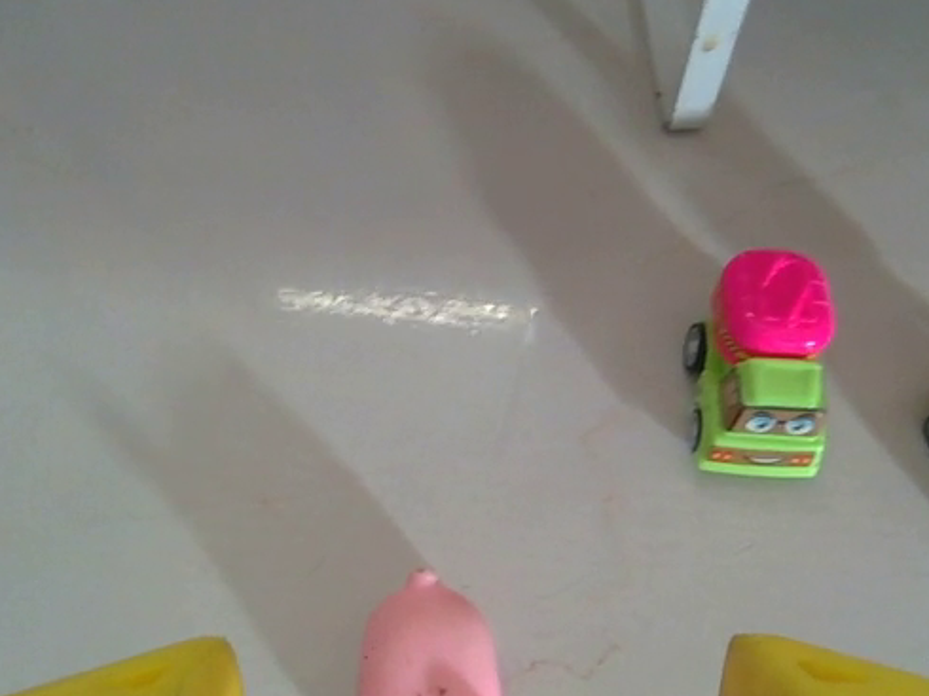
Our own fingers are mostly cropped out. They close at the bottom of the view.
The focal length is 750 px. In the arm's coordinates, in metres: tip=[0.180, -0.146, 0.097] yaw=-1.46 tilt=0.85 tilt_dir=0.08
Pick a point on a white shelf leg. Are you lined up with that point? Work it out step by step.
White shelf leg: at (704, 40)
Going straight down, the gripper lands at: (471, 689)
Gap right in the image ≈ 0.064 m
Gap up in the image ≈ 0.160 m
Image right, in the arm's axes = (cos(yaw), sin(yaw)) = (cos(-1.46), sin(-1.46)) = (0.111, -0.994)
Image up, in the arm's axes = (-sin(yaw), cos(yaw)) = (0.994, 0.111)
Move = gap right × image right + gap up × image up = 0.064 × (0.111, -0.994) + 0.160 × (0.994, 0.111) = (0.166, -0.046) m
Target = tip + move = (0.180, -0.146) + (0.166, -0.046) = (0.346, -0.192) m
Distance to move = √(0.166² + (-0.046)²) = 0.172 m
Lined up (within 0.02 m)? 0.172 ≥ 0.02, so no
